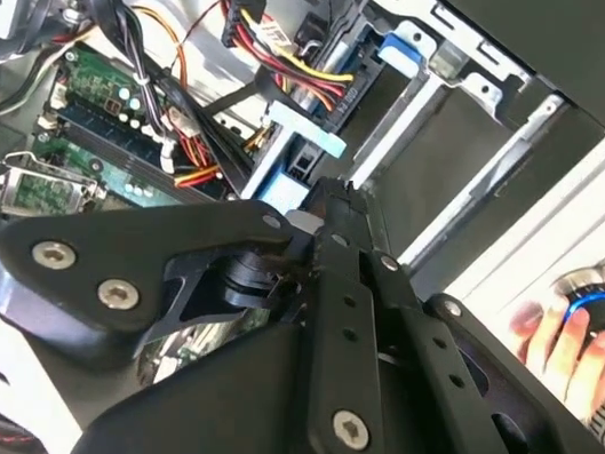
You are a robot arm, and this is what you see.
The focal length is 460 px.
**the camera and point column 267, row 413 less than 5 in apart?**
yes

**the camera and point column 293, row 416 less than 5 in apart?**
yes

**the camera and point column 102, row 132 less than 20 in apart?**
yes

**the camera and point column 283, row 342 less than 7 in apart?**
yes

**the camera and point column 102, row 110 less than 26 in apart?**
yes

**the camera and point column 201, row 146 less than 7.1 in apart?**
no

